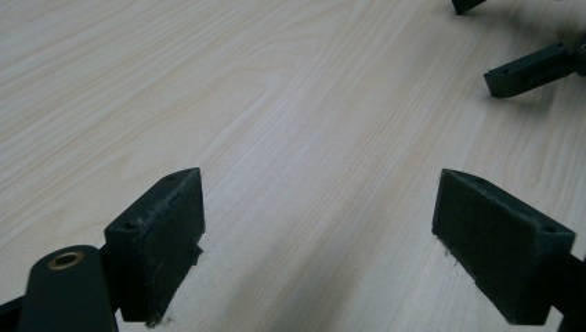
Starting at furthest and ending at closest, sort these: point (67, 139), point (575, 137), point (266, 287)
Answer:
point (575, 137) > point (67, 139) > point (266, 287)

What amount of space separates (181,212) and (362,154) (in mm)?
119

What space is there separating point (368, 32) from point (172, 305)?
0.224 meters

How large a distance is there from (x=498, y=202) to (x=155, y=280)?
8.2 centimetres

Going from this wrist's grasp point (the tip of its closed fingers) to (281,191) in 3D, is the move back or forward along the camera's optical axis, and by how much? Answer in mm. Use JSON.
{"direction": "forward", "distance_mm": 44}

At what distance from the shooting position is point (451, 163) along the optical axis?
0.571 feet

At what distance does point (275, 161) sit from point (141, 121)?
8.2 cm

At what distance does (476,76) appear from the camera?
21.5cm

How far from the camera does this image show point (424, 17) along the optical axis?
0.819 feet

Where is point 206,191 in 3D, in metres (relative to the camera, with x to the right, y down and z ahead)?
(-0.044, 0.013, 0.154)

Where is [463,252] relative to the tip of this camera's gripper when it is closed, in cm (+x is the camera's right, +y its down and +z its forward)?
(3.7, 1.7, -3.0)

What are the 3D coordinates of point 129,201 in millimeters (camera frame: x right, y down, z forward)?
(-81, 18, 148)

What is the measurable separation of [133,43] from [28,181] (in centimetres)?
11.2

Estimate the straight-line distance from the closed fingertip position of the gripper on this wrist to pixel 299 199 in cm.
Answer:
4.5

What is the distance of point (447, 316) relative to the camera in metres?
0.131

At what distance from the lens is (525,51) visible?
234 mm

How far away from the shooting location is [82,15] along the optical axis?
0.716ft

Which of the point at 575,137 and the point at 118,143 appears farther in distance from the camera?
the point at 575,137

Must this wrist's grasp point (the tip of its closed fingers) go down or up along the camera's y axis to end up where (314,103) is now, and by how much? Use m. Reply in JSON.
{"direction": "up", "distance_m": 0.046}

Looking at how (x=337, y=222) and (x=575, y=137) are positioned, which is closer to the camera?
(x=337, y=222)

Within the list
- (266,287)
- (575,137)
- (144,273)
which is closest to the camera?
(144,273)

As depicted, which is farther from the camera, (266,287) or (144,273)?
(266,287)

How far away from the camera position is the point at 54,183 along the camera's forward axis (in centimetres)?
15.0

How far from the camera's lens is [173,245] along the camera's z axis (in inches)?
2.95

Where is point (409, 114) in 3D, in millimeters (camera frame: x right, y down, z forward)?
(76, -33, 192)

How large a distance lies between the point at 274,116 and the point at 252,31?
0.084 metres

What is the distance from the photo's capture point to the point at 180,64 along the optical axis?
200 millimetres
